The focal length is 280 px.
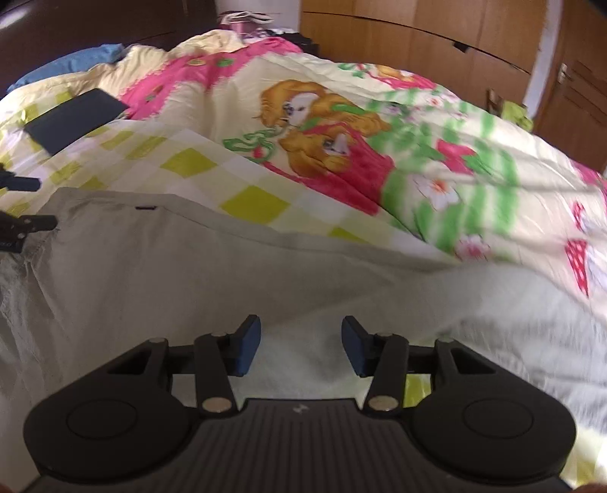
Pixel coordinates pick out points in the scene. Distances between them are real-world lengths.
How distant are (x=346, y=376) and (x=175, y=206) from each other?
22.6 cm

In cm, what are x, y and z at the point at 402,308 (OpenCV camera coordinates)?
(8.1, 4.2, 21.0)

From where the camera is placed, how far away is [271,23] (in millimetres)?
1116

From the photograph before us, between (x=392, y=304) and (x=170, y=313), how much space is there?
172 mm

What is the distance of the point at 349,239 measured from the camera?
28.1 centimetres

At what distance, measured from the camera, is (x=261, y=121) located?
49.9cm

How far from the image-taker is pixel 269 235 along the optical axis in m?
0.279

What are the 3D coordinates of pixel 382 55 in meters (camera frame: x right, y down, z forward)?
(0.573, -1.364, 1.525)

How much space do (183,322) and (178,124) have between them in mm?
362

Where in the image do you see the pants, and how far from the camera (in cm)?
(170, 258), 22.7 cm

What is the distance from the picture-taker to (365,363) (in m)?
0.090

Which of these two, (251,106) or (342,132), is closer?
(342,132)

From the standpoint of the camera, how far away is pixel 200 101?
1.615ft

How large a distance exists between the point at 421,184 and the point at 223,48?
38.65 inches

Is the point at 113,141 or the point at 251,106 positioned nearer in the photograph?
the point at 113,141

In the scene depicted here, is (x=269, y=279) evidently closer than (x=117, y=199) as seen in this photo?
Yes

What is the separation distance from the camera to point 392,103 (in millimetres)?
570

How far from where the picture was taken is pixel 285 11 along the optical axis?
143.5 cm
